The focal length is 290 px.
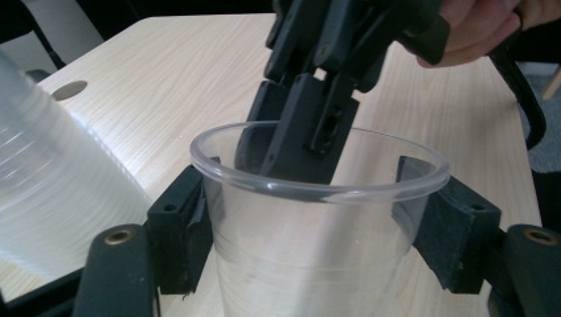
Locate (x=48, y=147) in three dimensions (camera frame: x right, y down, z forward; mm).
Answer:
(-100, -5, 123)

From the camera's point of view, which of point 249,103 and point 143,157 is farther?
point 249,103

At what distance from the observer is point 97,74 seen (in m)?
0.415

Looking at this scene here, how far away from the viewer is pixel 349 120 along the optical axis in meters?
0.089

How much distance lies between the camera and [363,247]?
0.065 m

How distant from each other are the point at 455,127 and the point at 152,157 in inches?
10.30

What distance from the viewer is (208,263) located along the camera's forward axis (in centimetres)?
18.2

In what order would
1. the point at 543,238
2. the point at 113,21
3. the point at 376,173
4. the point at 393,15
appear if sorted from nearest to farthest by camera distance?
the point at 543,238, the point at 393,15, the point at 376,173, the point at 113,21

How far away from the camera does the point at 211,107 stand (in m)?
0.304

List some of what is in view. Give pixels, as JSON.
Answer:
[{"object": "single clear plastic cup", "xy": [318, 218]}]

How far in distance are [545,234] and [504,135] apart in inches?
7.56

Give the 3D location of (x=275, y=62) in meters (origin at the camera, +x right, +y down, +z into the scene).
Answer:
(-0.002, -0.044, 0.132)

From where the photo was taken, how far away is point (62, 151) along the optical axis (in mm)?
128

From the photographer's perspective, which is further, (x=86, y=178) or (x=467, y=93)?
(x=467, y=93)

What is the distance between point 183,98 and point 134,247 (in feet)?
0.957

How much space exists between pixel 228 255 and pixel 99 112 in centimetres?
33.8

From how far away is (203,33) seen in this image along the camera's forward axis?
45.4cm

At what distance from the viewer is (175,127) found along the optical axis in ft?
0.953
